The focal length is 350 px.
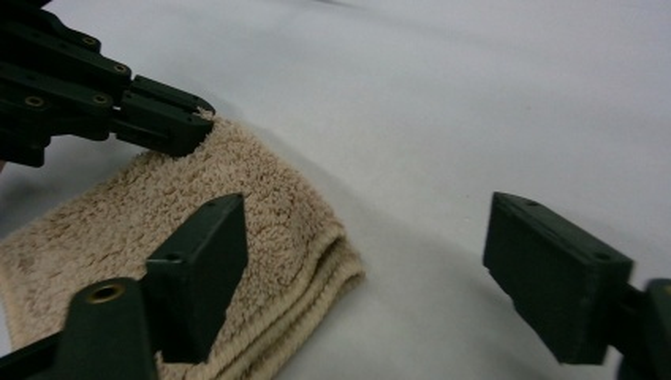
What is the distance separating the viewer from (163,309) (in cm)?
6.4

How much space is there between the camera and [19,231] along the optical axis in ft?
0.551

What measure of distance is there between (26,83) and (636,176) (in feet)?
0.758

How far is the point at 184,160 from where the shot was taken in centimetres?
16.9

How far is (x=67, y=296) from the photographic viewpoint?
0.421ft

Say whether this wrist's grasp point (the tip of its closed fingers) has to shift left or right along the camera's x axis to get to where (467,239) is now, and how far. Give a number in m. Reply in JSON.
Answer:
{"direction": "right", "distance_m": 0.040}

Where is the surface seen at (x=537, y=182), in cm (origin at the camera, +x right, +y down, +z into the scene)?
(7.7, -0.3, 13.1)

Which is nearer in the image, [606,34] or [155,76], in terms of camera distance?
[606,34]

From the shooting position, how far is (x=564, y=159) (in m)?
0.133

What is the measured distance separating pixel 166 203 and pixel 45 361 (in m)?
0.104

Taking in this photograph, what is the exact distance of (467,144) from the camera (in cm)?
14.7

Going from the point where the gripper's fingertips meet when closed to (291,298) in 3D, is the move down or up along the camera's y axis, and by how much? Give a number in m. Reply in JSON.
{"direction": "down", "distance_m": 0.032}

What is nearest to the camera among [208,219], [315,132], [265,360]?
[208,219]

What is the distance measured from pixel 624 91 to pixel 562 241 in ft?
0.384

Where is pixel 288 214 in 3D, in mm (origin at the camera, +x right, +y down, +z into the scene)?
(-17, 9, 124)

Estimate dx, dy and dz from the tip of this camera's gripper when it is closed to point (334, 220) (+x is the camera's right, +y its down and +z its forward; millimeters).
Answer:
(-9, 4, 1)

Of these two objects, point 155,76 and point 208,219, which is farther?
point 155,76

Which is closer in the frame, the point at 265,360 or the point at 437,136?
the point at 265,360

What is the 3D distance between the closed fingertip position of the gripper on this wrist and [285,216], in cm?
2.9

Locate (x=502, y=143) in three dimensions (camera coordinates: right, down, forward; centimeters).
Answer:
(7.0, -1.9, 14.3)

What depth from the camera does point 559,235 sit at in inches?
2.71

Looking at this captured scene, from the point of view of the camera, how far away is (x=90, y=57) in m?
0.159

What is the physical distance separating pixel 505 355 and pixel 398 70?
0.139 m

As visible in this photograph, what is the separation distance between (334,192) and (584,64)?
12.6 centimetres

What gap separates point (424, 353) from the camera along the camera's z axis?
0.111 meters

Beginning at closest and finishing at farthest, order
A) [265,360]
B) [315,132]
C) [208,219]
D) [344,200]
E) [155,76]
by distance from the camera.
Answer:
[208,219] → [265,360] → [344,200] → [315,132] → [155,76]

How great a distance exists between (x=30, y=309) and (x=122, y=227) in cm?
4.2
